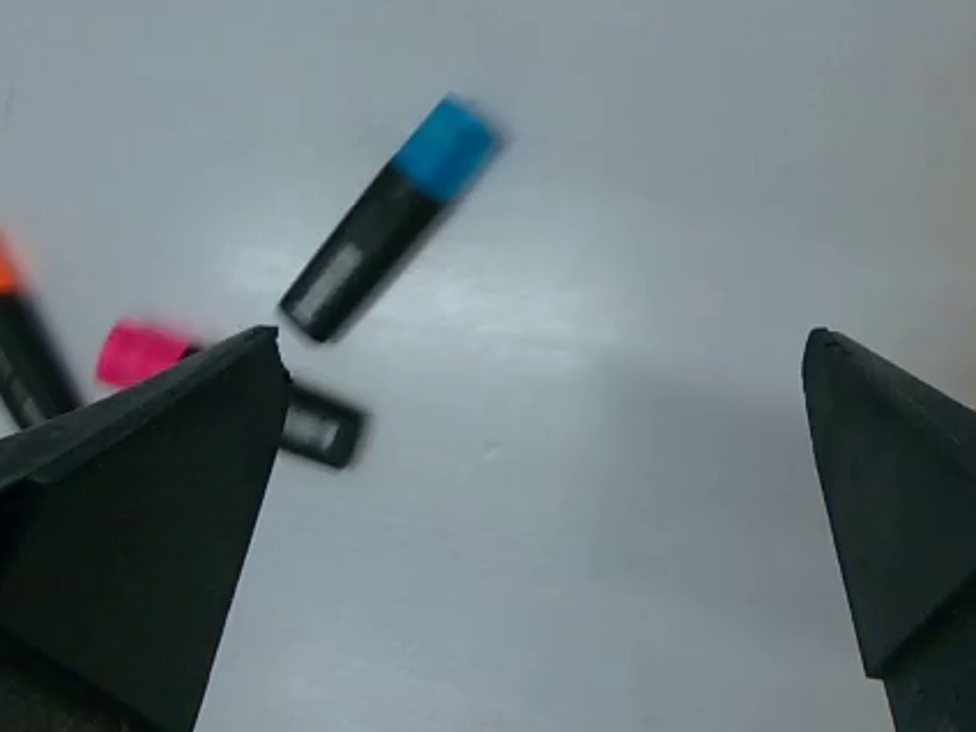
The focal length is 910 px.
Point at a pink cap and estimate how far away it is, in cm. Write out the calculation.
Pixel: (139, 351)
Edge pixels: (100, 354), (187, 354)
Span in the image = 187 - 100 = 87 px
Actual span: about 3.3 cm
Distance = focal length * actual span / span in the image = 910 * 3.3 / 87 = 34.5 cm
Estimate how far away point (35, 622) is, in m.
0.082
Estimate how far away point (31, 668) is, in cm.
8.2
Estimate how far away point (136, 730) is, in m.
0.101
